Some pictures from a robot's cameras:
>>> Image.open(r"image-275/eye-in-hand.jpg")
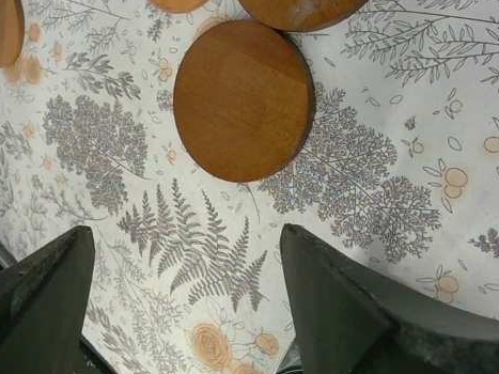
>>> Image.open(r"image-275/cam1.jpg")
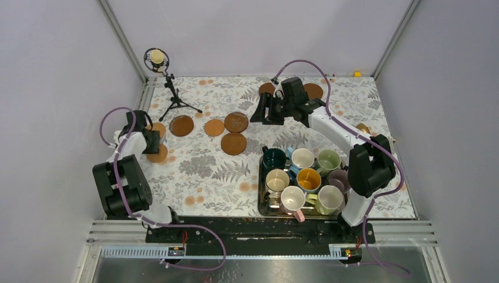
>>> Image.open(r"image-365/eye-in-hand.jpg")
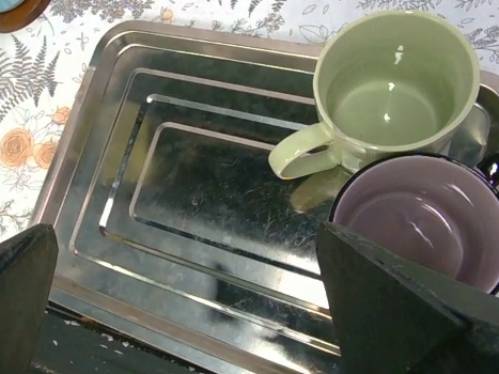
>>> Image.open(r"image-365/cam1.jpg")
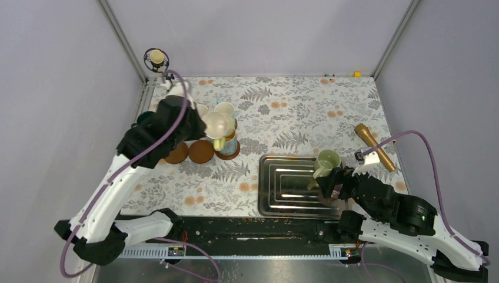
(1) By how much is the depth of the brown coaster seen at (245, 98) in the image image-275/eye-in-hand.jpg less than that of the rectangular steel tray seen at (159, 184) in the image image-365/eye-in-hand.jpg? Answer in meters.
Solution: 0.081 metres
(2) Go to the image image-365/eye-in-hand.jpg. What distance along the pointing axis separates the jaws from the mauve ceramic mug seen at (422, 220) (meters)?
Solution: 0.097 metres
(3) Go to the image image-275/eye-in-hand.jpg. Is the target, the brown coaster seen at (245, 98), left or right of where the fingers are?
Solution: Right
